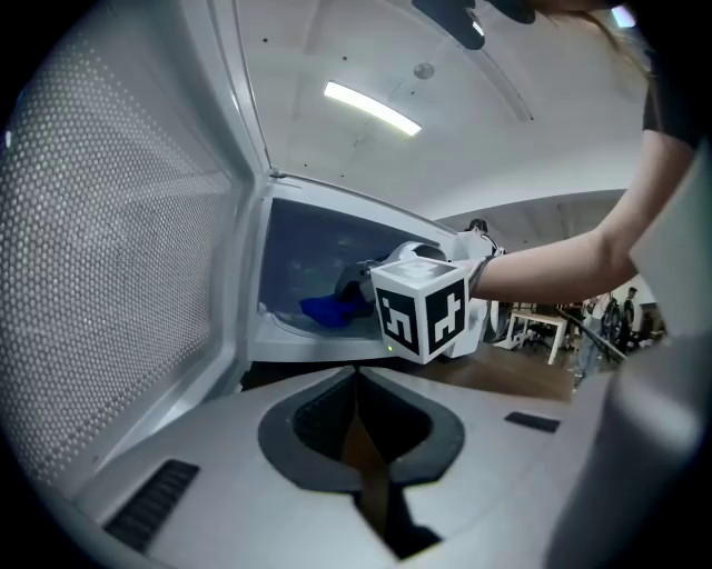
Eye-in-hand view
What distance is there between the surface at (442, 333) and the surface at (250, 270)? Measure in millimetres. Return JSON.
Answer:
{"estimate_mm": 199}
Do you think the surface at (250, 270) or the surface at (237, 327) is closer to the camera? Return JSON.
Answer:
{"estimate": "surface at (237, 327)"}
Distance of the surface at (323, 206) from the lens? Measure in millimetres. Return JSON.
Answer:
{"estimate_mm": 199}
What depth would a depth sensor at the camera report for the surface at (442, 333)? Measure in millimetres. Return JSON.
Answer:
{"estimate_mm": 122}
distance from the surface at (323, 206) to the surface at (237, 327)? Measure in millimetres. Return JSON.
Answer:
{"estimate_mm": 170}
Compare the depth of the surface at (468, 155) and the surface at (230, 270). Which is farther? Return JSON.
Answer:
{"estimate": "surface at (468, 155)"}
